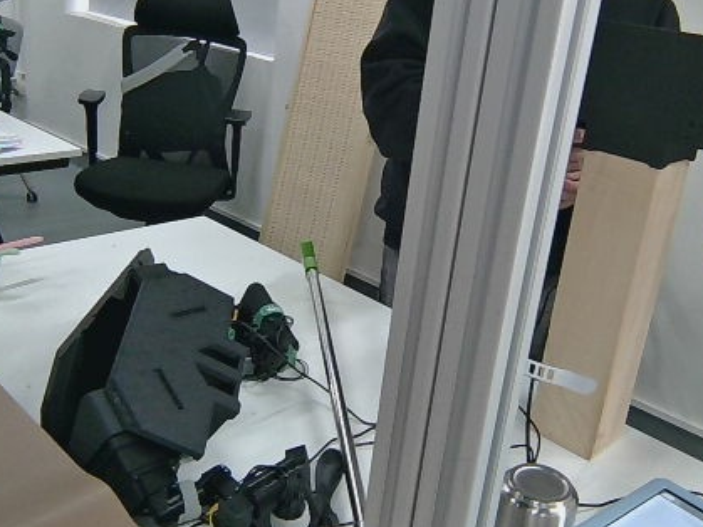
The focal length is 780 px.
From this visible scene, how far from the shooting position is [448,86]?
0.325m

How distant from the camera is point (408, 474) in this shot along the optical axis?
1.279ft

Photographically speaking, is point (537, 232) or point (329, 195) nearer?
point (537, 232)

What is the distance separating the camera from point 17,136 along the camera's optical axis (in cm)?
215.1

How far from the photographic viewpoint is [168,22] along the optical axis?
122.02 inches

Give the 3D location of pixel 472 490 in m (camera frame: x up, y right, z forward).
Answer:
(-0.105, 0.056, 0.366)

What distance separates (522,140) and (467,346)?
0.098 metres

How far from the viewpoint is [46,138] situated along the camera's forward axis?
2186 mm

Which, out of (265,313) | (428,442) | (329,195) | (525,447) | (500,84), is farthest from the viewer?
(329,195)

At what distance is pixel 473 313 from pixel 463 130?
8.1 cm

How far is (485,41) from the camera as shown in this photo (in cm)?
30.8

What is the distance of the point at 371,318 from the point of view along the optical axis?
52.77 inches

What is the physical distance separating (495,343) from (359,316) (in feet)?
3.305

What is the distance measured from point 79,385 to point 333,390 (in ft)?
1.049

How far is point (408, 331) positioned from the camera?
370mm

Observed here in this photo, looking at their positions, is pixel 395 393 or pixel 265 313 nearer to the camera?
pixel 395 393

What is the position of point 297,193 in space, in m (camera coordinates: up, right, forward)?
(0.255, -0.196, 2.830)

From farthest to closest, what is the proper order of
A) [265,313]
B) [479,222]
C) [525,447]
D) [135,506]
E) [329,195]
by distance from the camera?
[329,195] > [265,313] > [525,447] > [135,506] > [479,222]

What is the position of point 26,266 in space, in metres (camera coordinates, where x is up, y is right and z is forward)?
(-0.004, -0.584, 1.396)

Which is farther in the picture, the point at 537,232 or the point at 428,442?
the point at 428,442

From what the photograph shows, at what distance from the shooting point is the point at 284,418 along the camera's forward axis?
1.033 m

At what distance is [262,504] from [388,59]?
787mm

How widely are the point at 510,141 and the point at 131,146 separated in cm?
303.4
